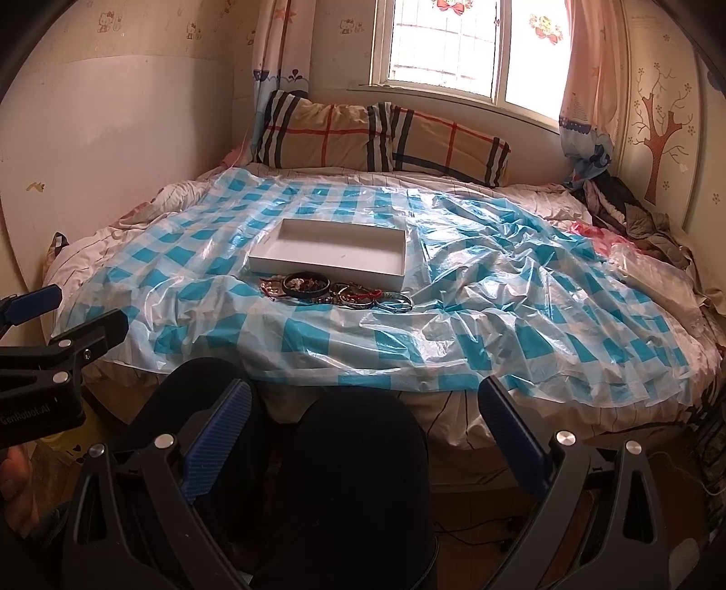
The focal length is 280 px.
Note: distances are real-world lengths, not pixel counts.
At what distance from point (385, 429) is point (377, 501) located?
2.90 inches

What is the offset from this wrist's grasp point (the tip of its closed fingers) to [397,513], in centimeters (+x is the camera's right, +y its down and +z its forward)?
(2.6, 13.5, 5.1)

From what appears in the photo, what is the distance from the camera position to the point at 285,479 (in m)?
0.20

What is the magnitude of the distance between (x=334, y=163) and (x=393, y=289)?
0.89 meters

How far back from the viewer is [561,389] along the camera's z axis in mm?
279

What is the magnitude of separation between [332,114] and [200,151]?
66.4 centimetres

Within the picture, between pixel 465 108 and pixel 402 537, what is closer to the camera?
pixel 402 537

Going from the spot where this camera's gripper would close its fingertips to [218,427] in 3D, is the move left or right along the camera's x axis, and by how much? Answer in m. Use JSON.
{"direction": "left", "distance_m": 0.052}

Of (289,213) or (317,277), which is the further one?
(289,213)

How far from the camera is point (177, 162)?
35.67 inches

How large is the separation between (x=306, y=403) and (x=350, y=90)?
1421 mm

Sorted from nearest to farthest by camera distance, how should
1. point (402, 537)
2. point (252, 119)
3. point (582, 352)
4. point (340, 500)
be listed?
point (402, 537) → point (340, 500) → point (582, 352) → point (252, 119)

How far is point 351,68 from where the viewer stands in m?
1.03

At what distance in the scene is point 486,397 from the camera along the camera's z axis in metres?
0.10

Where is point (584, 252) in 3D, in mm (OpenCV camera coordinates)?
(664, -157, 639)

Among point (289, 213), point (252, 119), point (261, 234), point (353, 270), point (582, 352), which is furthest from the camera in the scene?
point (252, 119)

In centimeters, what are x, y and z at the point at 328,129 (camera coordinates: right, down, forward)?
(-16.0, -77.9, 106.4)

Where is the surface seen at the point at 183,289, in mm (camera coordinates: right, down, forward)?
(-319, -26, 416)

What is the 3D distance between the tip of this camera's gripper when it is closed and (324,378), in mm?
172

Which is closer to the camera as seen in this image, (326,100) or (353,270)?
(353,270)

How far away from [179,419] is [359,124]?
4.125 ft

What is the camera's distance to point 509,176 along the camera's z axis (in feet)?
3.97

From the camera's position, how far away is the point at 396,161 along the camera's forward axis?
1.15 meters

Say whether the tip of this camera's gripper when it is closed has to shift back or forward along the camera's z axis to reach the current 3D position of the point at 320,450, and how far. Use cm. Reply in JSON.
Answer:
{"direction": "forward", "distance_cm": 9.5}

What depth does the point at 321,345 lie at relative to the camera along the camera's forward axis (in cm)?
31.6

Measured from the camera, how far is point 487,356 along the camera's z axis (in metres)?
0.35

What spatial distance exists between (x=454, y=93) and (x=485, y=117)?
9.69 inches
